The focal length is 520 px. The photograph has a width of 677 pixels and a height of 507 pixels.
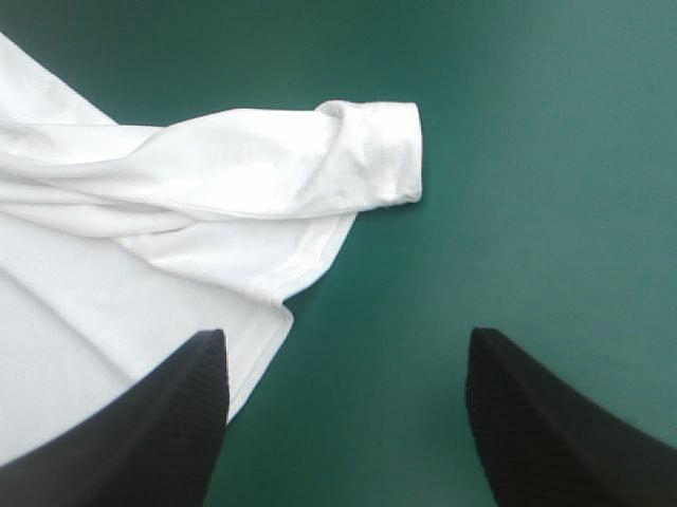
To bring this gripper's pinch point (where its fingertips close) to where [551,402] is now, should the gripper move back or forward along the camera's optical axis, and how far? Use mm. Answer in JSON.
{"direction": "back", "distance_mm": 37}

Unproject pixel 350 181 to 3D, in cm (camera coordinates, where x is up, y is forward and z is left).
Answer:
(3.0, 32.4, -0.8)

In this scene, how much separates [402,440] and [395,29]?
0.264 metres

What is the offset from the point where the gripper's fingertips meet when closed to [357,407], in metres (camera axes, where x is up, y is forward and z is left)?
(-0.069, 0.174, -0.010)

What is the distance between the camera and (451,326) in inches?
11.60

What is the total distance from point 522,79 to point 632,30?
2.66 inches

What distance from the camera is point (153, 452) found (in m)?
0.080

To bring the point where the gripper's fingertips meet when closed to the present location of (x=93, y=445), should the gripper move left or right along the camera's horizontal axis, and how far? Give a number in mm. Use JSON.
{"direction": "left", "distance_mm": 36}

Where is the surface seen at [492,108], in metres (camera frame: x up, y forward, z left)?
(0.075, 0.325, -0.096)

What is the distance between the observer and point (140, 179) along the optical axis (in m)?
0.368

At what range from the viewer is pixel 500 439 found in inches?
3.93

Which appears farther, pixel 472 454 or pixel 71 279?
pixel 71 279

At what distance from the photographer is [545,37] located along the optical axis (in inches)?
12.92

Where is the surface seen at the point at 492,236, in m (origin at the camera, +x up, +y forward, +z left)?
(-0.004, 0.302, -0.089)

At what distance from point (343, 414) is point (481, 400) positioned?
7.93 inches

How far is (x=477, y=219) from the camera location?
30.8 cm

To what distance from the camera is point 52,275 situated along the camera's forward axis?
0.381m

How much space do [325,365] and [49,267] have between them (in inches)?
8.78

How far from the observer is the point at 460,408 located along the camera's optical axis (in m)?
0.280

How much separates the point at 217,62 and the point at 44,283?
8.09 inches

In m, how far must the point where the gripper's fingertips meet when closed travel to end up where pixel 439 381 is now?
0.181

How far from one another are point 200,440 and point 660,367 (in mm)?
245

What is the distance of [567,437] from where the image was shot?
0.075 meters
